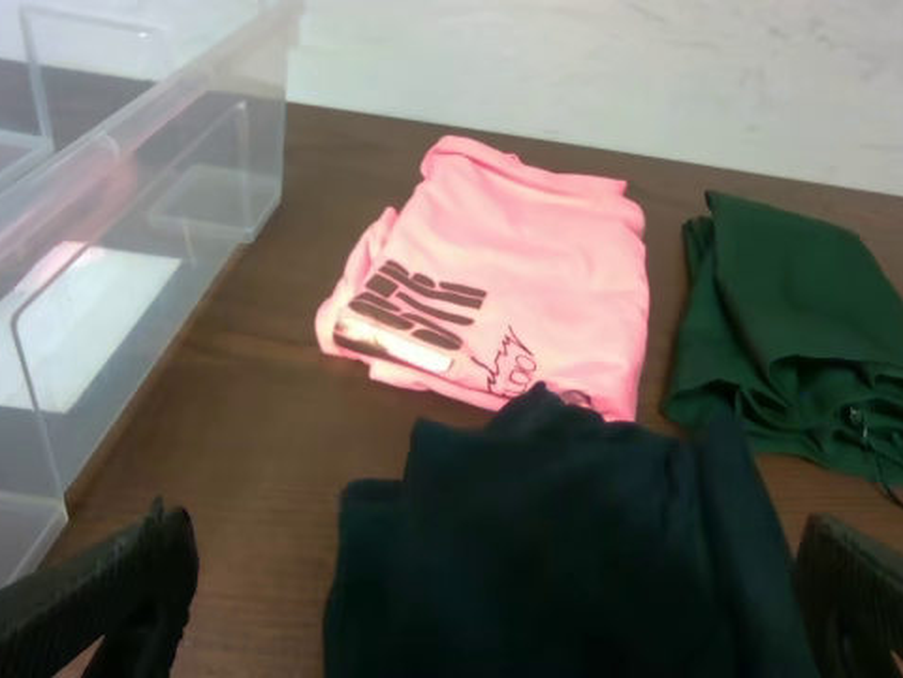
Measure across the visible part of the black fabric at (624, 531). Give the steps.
Real size ~ 17.6 cm
Opposite edges: (341, 531), (781, 531)
Size in pixels = 781 - 341 = 440 px
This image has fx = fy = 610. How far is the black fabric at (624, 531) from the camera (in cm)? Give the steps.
Distance from the camera = focal length * real size / size in pixels = 610 * 17.6 / 440 = 24.4 cm
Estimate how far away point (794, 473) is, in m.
0.319
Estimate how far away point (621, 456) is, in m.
0.279
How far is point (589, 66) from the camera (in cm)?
55.8
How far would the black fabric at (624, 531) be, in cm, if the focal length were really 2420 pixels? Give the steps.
Distance from the camera = focal length * real size / size in pixels = 2420 * 17.6 / 440 = 96.8 cm
